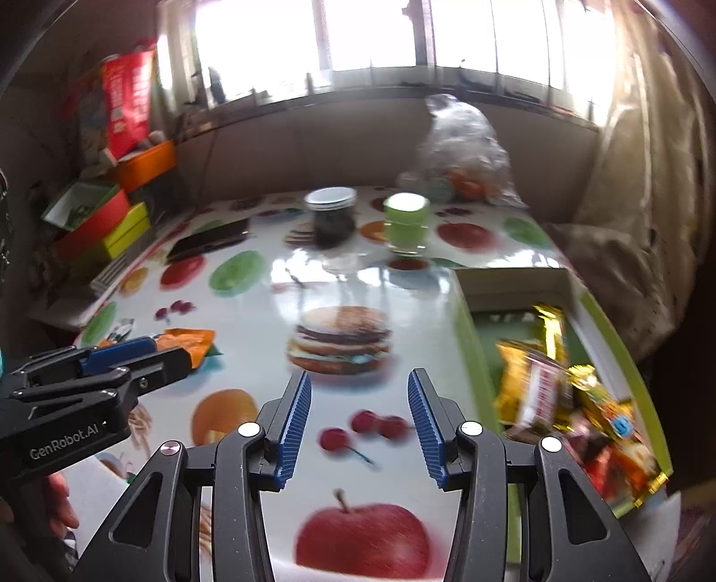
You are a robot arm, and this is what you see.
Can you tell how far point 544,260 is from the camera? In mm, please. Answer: about 309 mm
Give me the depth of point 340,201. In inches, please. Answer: about 13.7 in
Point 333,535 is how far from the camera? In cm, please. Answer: about 12.5 cm
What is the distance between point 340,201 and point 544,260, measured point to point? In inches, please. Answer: about 11.4 in
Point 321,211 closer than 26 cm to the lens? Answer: no
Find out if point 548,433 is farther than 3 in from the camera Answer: yes
